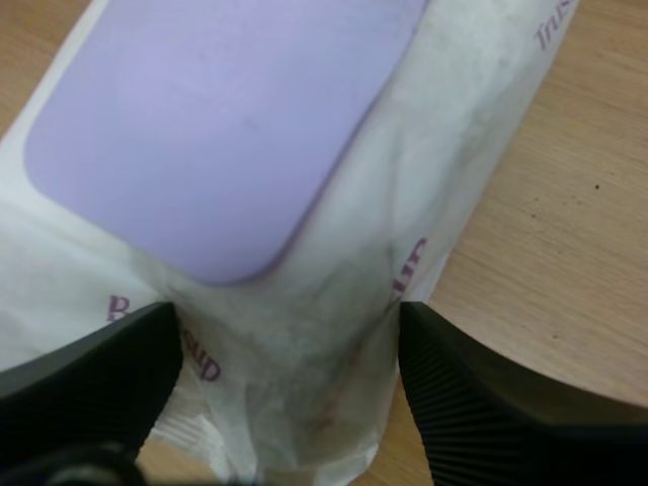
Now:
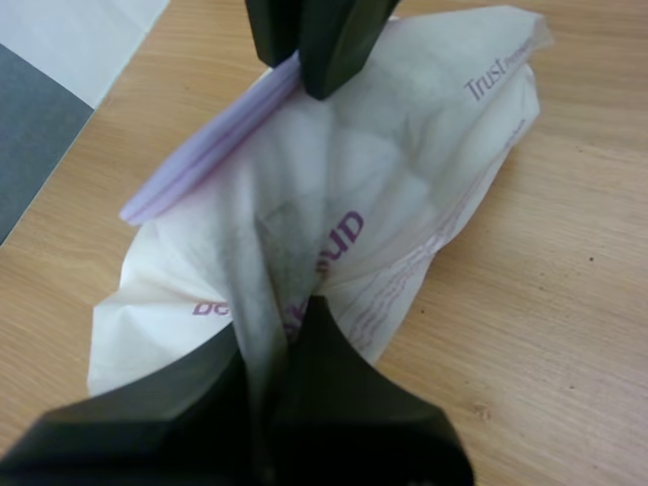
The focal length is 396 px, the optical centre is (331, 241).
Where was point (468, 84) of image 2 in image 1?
moved
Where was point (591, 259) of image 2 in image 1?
[597, 187]
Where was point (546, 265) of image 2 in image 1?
[543, 190]
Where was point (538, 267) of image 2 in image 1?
[533, 191]
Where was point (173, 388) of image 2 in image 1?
on the gripper
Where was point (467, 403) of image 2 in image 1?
hidden
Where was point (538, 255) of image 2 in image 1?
[534, 177]
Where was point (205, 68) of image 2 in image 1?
out of view
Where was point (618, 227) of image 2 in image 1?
[633, 152]
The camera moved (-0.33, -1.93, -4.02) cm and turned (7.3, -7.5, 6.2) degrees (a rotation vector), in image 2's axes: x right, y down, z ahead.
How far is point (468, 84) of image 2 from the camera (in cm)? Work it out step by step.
Match in image 1: it moved, so can't triangulate
Depth by eye ≈ 14.4 cm
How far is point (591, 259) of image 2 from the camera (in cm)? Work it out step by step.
Match in image 1: (597, 187)
Lens distortion: small
With the camera's turn undone = (597, 187) rotated by (-7.3, 7.5, -6.2) degrees = (669, 201)
Parallax in x = 669 - 591 = 78 px
Pixels from centre = 669 - 331 = 338 px
Depth = (focal length × move right - pixels from centre × move ahead) / parallax = (396 × (-0.33) - 338 × (-4.02)) / 78 = (-130.68 - (-1358.76)) / 78 = 1228.08 / 78 = 15.7 cm
